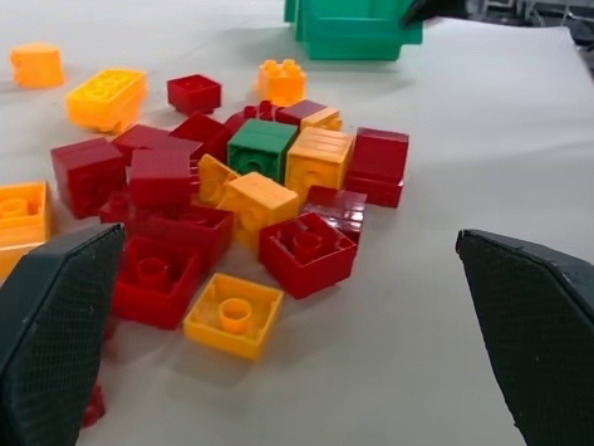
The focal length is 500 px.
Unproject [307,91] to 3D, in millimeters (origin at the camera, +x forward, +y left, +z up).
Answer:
(442, -9, 119)

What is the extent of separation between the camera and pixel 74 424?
0.072 metres

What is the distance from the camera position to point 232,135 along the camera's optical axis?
1.026 ft

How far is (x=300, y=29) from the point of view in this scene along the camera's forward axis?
0.567 metres

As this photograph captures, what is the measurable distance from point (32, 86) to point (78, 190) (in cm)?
22.2

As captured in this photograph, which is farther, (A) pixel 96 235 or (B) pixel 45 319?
(A) pixel 96 235

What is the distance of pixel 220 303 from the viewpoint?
0.681 ft

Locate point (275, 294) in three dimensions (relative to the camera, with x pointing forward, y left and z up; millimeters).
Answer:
(205, 9, -30)

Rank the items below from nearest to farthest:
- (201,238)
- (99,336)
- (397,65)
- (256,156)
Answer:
1. (99,336)
2. (201,238)
3. (256,156)
4. (397,65)

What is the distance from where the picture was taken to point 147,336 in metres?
0.196

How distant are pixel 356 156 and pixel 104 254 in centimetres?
21.9

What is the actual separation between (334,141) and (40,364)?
0.246m

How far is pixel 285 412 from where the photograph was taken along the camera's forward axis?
0.177 m

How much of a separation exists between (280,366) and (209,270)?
0.056 m

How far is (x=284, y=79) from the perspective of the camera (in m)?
0.395

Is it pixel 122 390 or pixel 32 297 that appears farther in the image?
pixel 122 390

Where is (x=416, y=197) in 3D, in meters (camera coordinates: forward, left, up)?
(0.310, -0.073, 0.016)

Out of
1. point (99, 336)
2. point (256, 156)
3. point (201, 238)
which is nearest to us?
point (99, 336)

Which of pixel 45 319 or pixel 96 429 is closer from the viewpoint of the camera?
pixel 45 319

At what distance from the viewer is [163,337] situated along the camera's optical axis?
0.645ft

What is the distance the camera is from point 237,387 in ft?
0.601

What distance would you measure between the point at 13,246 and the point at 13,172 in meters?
0.112

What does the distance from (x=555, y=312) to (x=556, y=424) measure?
1.6 centimetres
